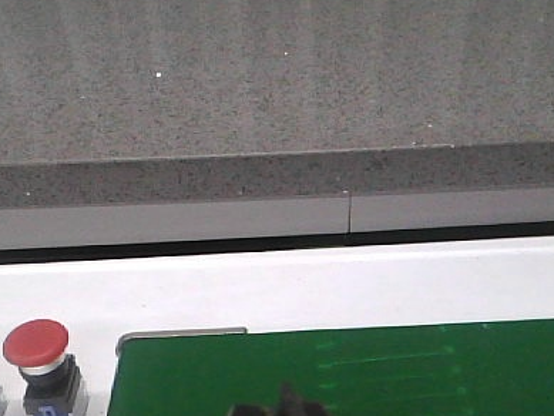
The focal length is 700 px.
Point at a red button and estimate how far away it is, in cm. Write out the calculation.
Pixel: (37, 342)
Endpoints: (3, 343), (67, 343)
Size in pixels = 67 − 3 = 64 px
Real size ≈ 3.8 cm
Depth = focal length × real size ÷ size in pixels = 700 × 3.8 ÷ 64 = 41.6 cm
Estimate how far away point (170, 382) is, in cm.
40.1
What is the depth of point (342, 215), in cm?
58.9
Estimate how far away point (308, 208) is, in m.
0.58
